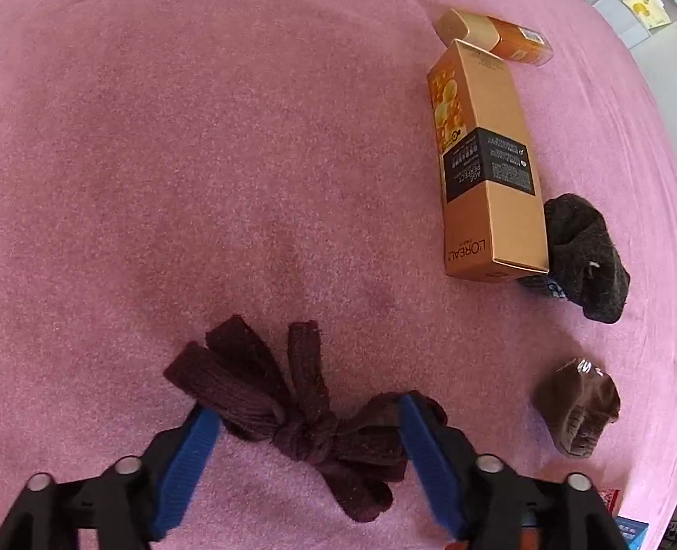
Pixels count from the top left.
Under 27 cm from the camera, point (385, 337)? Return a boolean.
true
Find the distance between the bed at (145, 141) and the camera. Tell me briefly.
Measured from the camera, the bed at (145, 141) is 12.0 cm away.
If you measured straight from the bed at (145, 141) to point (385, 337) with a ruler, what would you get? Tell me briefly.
As the crow flies, the bed at (145, 141) to point (385, 337) is 13.4 cm.
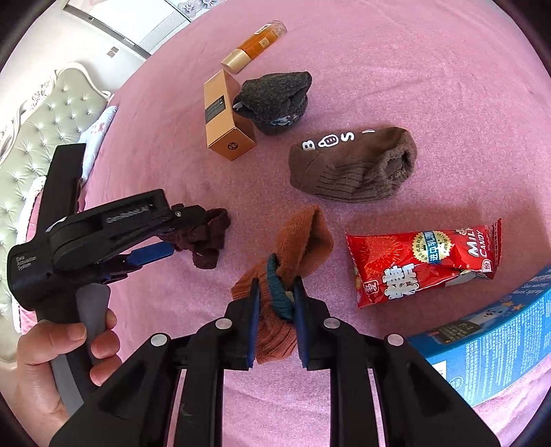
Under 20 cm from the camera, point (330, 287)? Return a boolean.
true
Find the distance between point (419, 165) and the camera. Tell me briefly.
Measured from the camera, point (419, 165) is 12.0 cm away.
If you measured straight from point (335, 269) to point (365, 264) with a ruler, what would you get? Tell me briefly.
As the crow flies, point (335, 269) to point (365, 264) is 2.6 cm.
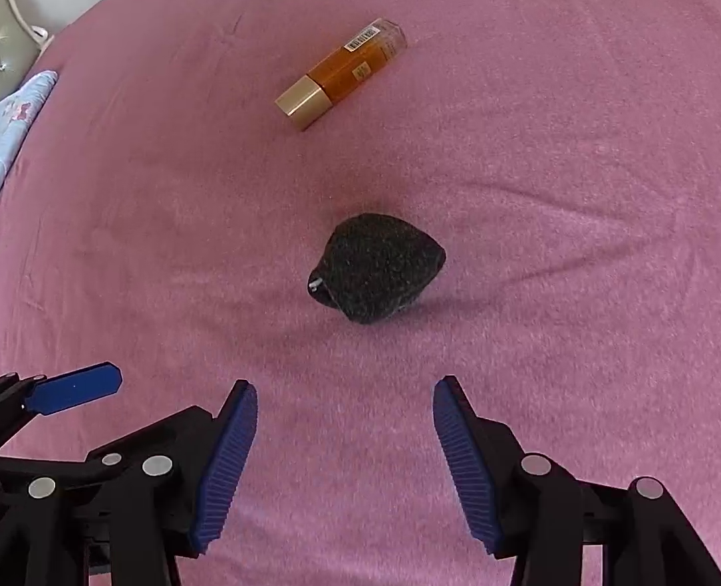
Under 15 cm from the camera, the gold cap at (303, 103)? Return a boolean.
false
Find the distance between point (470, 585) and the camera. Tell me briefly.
Measured from the camera, point (470, 585) is 16.8 cm away.
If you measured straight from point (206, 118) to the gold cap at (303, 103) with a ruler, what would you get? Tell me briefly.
As the crow flies, point (206, 118) to the gold cap at (303, 103) is 14.0 cm.
